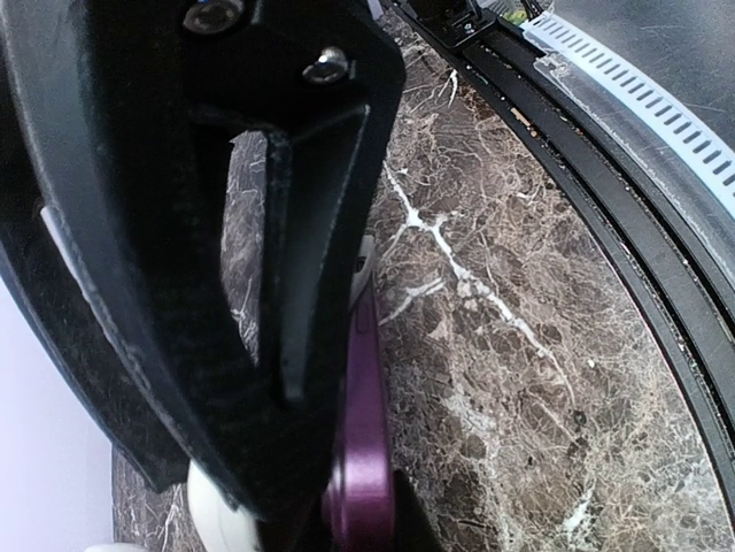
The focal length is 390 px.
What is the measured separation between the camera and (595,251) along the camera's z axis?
223mm

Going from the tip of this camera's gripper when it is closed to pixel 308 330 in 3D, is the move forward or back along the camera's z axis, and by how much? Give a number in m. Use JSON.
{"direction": "back", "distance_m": 0.035}

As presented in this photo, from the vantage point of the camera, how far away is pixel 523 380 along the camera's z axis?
222 mm

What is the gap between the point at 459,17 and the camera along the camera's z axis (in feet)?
1.246

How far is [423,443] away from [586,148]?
0.242 meters

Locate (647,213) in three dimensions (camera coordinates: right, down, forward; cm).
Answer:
(19.0, -4.2, 20.9)

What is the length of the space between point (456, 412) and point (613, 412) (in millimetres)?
100

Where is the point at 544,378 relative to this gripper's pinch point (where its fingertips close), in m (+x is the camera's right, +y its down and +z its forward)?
(0.110, 0.007, 0.121)

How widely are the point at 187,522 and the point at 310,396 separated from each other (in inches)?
16.76

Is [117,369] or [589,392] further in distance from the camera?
[589,392]

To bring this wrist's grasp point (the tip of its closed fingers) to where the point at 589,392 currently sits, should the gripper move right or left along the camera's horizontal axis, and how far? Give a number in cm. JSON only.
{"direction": "right", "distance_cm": 13.1}

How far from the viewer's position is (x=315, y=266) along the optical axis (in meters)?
0.059

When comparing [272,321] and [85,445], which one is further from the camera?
[85,445]

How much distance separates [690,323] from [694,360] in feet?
0.070

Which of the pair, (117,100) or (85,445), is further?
(85,445)

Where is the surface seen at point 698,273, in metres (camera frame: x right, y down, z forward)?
(0.206, -0.002, 0.176)

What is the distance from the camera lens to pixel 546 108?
28.6 centimetres

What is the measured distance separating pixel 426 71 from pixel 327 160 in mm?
407

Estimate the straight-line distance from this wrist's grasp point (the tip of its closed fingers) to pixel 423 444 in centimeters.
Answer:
16.7

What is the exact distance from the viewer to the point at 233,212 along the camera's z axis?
533mm

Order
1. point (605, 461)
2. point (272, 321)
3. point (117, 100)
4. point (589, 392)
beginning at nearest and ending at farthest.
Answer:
1. point (117, 100)
2. point (272, 321)
3. point (605, 461)
4. point (589, 392)

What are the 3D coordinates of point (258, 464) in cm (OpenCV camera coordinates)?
(-1.3, 2.4, 4.5)

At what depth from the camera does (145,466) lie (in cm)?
6.5

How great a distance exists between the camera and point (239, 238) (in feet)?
1.616

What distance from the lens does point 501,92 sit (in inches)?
12.86

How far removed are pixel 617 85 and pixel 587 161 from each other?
82 millimetres

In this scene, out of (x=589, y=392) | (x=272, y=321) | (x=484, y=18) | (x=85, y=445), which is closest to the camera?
(x=272, y=321)
